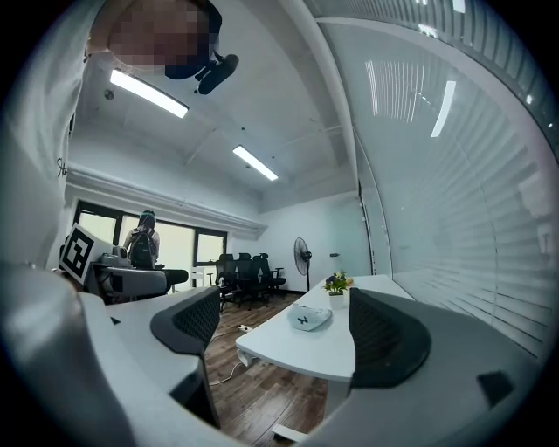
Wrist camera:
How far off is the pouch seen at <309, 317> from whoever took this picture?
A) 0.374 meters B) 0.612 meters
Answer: A
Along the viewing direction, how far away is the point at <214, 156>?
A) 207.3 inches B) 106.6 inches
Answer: B
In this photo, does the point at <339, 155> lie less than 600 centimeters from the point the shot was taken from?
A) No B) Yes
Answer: B
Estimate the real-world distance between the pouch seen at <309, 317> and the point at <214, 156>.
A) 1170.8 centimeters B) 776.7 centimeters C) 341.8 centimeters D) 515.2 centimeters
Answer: C
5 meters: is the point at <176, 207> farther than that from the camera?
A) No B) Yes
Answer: A
